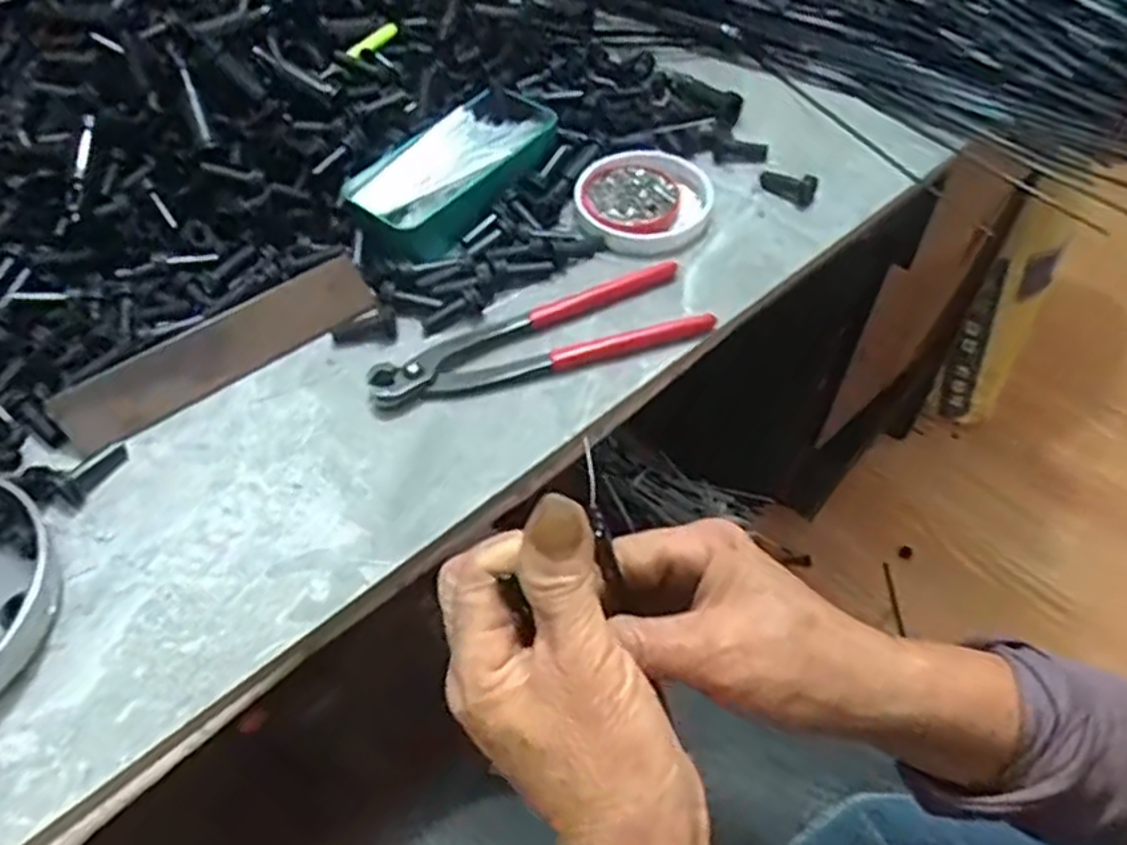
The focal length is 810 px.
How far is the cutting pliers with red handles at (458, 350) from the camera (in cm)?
46.1
